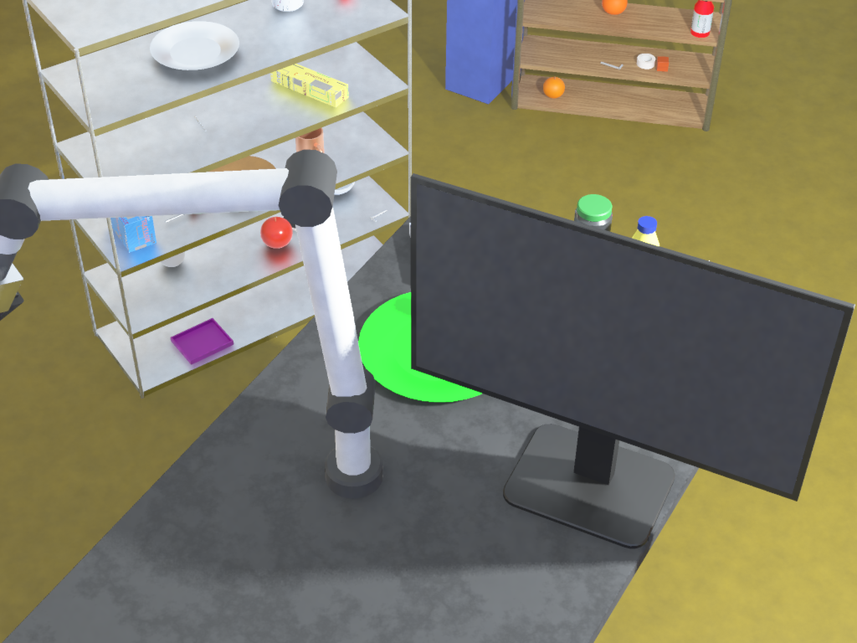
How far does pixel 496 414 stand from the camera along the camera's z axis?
218.7 centimetres

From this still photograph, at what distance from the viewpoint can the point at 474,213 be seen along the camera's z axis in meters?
1.83

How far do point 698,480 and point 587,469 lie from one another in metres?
1.17

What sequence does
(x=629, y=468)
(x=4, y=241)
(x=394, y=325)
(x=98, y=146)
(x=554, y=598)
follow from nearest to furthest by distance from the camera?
(x=4, y=241) < (x=554, y=598) < (x=629, y=468) < (x=394, y=325) < (x=98, y=146)

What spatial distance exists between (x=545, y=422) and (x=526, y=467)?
0.11 meters

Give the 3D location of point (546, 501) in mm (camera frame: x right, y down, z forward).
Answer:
(169, 260, 2051)

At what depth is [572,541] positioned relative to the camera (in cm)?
201.2

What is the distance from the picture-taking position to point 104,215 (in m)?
1.74

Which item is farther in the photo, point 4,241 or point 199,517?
point 199,517

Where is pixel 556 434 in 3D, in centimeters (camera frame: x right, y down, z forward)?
(19.2, 17.0, 214.5)

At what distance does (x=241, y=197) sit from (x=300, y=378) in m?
0.58

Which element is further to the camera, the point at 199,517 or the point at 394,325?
the point at 394,325

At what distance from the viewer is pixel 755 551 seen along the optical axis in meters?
3.03

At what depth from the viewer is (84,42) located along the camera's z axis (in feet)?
8.86

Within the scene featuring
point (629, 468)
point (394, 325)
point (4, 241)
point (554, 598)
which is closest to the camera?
point (4, 241)

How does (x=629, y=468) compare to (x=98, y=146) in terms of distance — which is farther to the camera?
(x=98, y=146)

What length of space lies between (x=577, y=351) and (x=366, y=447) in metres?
0.34

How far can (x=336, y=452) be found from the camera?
2.05 metres

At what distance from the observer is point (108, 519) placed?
308.2cm

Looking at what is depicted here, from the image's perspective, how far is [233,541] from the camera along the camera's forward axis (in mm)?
2008

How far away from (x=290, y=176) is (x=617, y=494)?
0.71 meters

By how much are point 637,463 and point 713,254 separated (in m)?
1.73

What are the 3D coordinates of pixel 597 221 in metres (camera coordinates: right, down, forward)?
(0.275, -0.163, 2.323)
